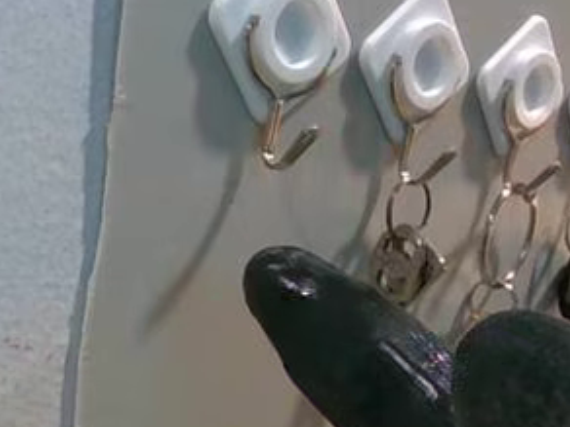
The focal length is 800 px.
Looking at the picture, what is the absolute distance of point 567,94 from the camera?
0.33 m

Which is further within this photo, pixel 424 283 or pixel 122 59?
pixel 424 283

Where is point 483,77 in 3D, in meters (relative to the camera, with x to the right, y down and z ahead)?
(0.067, -0.046, 0.289)

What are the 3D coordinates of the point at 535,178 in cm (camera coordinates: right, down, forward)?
(9.5, -1.3, 32.3)

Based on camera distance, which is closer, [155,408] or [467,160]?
[155,408]

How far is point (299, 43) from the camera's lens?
22.6cm

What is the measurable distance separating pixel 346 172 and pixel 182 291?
68 millimetres

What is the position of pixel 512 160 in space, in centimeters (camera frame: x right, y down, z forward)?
(8.3, -1.9, 31.0)

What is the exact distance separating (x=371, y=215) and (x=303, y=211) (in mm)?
31

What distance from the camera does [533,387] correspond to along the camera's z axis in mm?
88

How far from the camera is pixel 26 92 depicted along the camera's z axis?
18.5cm

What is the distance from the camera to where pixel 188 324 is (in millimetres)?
226

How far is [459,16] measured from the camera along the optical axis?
0.28m

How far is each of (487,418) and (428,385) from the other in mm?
70

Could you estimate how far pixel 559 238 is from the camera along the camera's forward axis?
34.6 centimetres

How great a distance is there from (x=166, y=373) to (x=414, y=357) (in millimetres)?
80

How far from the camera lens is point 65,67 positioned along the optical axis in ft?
0.62

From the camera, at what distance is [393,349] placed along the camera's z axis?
0.584ft

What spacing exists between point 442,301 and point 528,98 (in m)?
0.08

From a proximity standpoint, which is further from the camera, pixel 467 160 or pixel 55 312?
pixel 467 160

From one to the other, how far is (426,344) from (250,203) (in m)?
0.07
